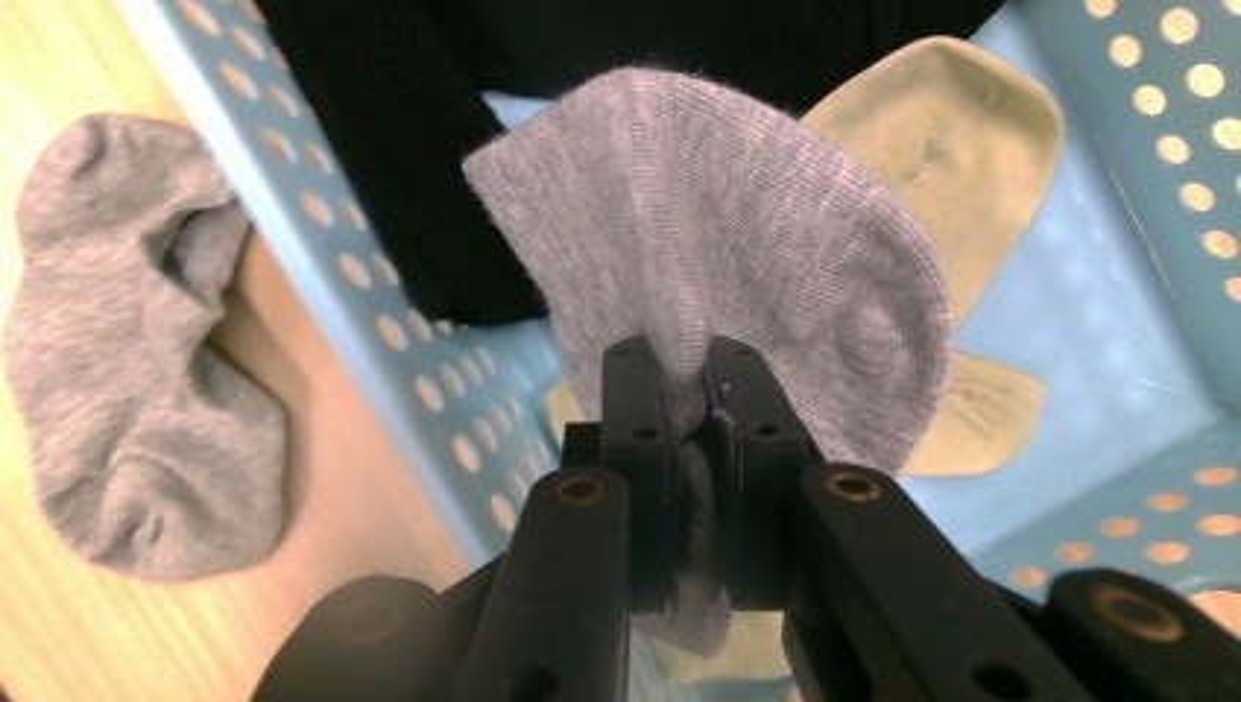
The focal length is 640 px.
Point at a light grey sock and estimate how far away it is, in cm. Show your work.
Position in the image: (153, 428)
Opposite edges: (93, 115), (179, 578)
Span in the image = √((179 − 93)² + (578 − 115)²) = 471 px
Actual span ≈ 14.6 cm
Depth = focal length × actual span / span in the image = 640 × 14.6 / 471 = 19.8 cm
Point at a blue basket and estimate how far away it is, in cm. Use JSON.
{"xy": [1110, 308], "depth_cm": 19.5}
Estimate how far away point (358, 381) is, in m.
0.121
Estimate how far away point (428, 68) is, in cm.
17.5
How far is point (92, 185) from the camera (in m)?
0.191
